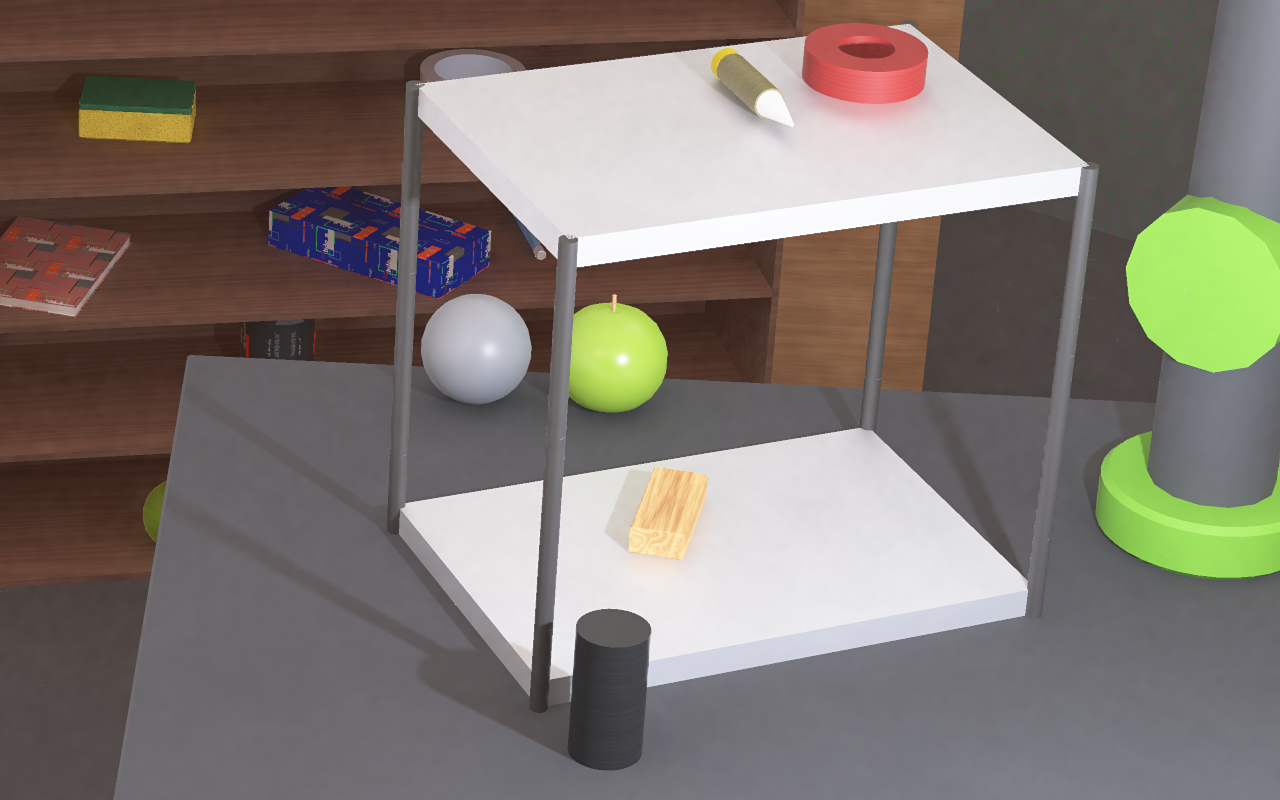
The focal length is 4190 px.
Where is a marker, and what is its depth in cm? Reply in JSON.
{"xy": [750, 86], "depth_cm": 226.0}
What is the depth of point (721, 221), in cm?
214.6
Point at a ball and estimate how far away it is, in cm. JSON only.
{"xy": [476, 349], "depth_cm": 250.1}
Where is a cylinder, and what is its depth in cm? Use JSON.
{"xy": [609, 689], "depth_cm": 216.5}
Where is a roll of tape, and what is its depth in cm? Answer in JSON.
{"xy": [864, 63], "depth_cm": 228.8}
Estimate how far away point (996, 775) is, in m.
2.209
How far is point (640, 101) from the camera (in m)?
2.270
